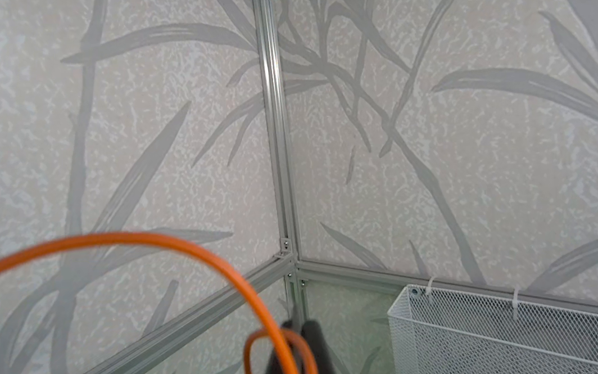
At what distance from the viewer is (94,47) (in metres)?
0.51

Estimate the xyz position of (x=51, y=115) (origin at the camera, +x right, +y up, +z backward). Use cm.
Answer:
(-31.4, 8.7, -47.4)

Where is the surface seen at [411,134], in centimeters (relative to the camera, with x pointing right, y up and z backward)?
(19.7, 8.9, -65.6)

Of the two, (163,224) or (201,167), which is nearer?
(163,224)

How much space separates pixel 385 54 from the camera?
0.65 meters

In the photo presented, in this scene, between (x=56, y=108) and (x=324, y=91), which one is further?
(x=324, y=91)

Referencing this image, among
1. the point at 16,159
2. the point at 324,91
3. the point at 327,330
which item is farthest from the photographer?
the point at 327,330

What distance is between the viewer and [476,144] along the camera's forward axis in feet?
1.96

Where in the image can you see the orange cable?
(114,238)

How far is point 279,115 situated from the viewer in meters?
0.79

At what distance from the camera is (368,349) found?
808 millimetres

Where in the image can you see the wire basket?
(540,368)

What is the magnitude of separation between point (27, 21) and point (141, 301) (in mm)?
391

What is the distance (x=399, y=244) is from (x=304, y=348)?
0.66m

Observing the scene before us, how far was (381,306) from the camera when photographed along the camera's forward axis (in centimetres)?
76.8

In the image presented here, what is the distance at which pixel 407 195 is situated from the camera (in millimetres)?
686

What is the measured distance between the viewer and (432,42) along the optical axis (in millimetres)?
595

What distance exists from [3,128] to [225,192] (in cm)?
35.5

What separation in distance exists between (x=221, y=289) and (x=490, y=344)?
0.43m
